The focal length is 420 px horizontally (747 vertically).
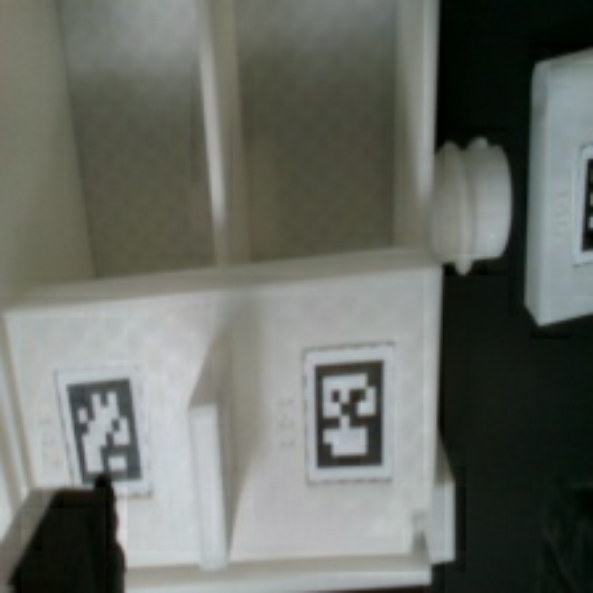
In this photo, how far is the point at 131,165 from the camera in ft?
0.543

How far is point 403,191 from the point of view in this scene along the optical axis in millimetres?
142

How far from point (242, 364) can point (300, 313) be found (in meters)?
0.019

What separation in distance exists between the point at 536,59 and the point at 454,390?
0.080 m

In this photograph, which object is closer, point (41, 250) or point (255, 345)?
point (255, 345)

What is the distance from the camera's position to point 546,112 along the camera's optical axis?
0.147 metres

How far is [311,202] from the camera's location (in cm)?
16.6

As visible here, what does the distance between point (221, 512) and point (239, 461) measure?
0.016 metres

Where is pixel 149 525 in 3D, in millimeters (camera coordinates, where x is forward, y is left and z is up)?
(132, 47, -41)

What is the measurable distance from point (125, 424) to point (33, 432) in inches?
1.13

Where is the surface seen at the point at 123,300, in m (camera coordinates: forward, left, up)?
(0.116, 0.049, -0.001)

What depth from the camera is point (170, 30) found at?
0.153m

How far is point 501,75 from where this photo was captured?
156 mm

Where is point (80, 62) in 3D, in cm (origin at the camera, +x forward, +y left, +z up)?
(15.7, 8.2, 4.8)

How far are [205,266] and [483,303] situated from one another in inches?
4.55

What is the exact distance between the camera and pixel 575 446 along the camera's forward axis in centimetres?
18.6

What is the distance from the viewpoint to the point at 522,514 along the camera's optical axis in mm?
194

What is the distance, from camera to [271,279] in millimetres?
115

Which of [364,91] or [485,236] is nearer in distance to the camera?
[485,236]

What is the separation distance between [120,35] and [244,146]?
0.164ft

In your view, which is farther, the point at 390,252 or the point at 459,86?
the point at 459,86
